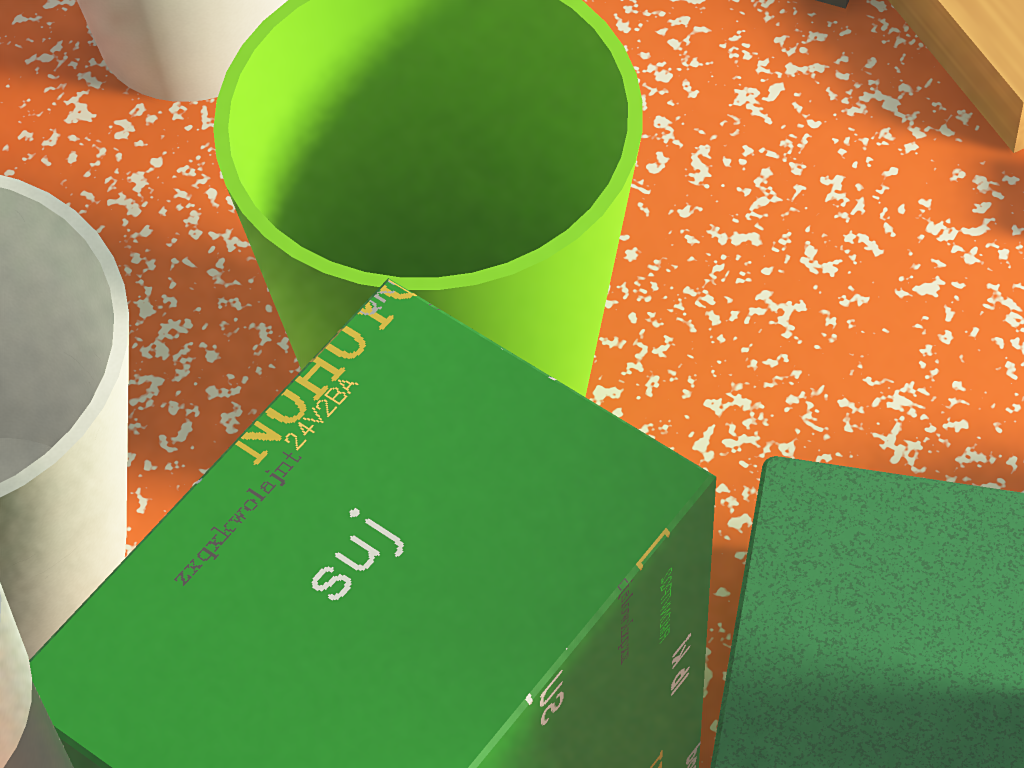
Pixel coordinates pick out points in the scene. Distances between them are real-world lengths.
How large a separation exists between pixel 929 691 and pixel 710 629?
2.70 inches

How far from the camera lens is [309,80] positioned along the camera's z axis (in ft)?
1.915

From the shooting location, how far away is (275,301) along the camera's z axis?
1.885ft

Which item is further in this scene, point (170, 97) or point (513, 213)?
point (170, 97)

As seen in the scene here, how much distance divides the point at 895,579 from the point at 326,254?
15.0cm

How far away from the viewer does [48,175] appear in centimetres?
67.9

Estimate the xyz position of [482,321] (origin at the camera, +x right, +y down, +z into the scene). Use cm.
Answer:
(-0.6, -1.2, 54.3)

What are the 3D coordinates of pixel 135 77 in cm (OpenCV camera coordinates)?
(-9.4, -7.7, 68.6)

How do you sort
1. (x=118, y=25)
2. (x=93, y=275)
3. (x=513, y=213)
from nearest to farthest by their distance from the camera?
1. (x=93, y=275)
2. (x=513, y=213)
3. (x=118, y=25)

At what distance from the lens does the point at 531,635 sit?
424mm

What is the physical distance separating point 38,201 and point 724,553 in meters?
0.170

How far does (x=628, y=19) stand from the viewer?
2.301ft

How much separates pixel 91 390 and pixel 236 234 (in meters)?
0.082

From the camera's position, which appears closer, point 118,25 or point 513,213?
point 513,213

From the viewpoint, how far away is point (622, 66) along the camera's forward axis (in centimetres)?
55.7

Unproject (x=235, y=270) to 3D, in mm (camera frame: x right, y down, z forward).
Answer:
(-67, -27, 661)

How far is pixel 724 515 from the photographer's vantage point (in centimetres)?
61.9

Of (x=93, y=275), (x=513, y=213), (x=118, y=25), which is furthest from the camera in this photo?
(x=118, y=25)

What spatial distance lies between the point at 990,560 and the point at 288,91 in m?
0.176

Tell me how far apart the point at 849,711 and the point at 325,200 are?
164 mm

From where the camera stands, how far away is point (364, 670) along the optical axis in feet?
1.384

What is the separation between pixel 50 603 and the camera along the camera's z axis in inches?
23.00
